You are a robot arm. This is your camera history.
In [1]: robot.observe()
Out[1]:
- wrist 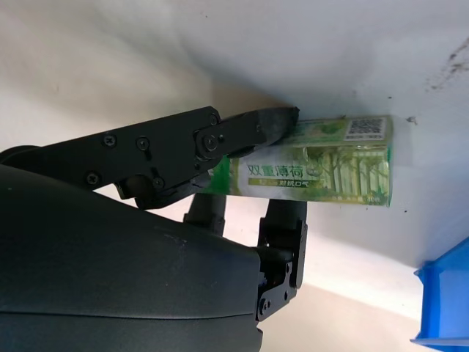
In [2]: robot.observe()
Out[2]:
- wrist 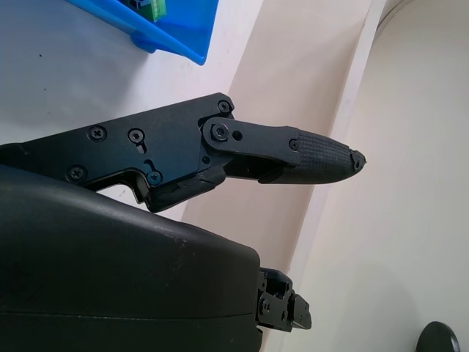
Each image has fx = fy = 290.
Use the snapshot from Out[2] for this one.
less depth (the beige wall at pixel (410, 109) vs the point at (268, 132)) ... the point at (268, 132)
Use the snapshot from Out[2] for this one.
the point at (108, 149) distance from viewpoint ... 7 cm
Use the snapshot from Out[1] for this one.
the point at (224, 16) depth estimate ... 12 cm
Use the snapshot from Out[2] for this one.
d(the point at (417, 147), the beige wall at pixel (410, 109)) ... 9 cm
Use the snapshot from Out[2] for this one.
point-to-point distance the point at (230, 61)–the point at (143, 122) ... 48 cm
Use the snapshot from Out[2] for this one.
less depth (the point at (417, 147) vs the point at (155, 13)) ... the point at (155, 13)
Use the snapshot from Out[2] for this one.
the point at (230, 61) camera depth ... 51 cm
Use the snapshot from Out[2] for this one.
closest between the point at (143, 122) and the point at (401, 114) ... the point at (143, 122)
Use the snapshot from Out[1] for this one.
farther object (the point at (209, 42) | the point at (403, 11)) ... the point at (209, 42)
